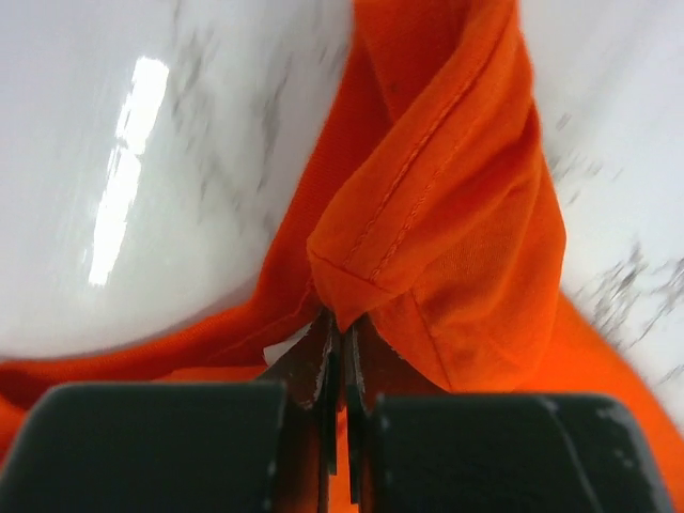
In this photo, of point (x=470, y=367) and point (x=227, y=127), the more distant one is point (x=470, y=367).
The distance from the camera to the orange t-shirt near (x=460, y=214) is 13.1 cm.
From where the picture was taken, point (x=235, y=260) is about 13.5 cm away.
